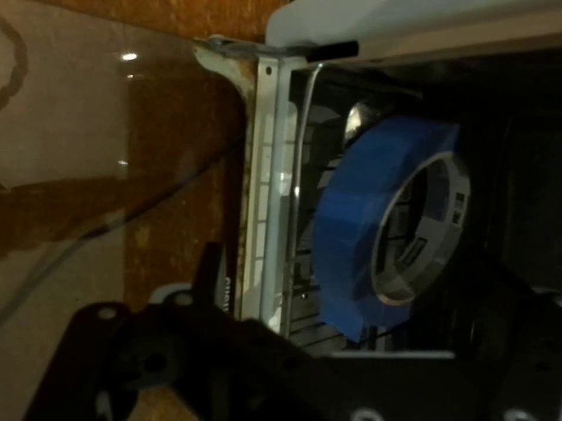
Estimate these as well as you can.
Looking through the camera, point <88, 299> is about 214 mm away.
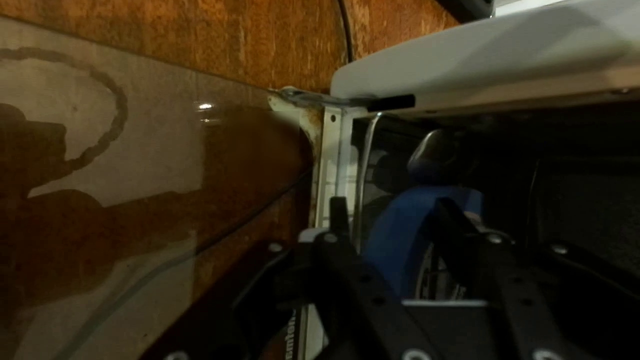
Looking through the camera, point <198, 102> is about 198 mm away.
